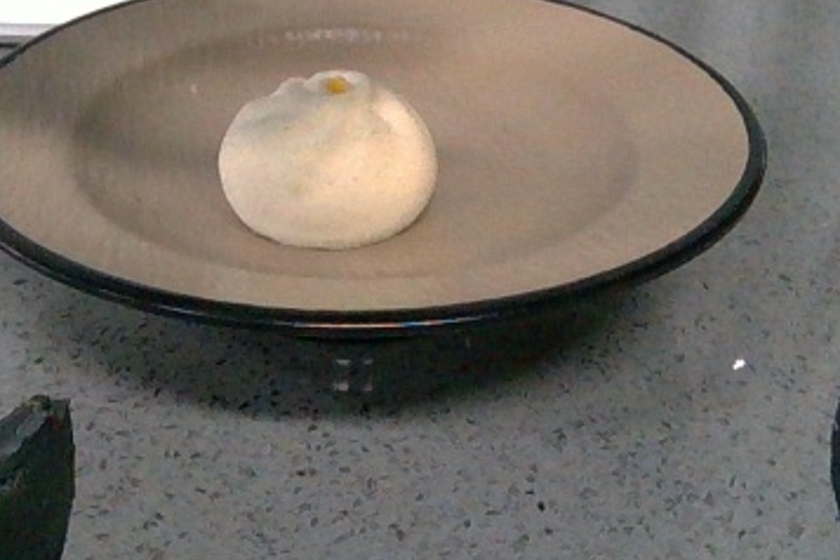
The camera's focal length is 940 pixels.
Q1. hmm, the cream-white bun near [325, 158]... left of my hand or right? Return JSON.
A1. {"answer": "left"}

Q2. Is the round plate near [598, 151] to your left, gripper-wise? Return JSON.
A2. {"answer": false}

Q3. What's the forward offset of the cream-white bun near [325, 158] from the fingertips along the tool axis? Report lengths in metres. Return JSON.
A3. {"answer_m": 0.132}

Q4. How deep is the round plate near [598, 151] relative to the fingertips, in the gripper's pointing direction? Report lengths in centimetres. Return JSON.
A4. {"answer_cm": 17.6}

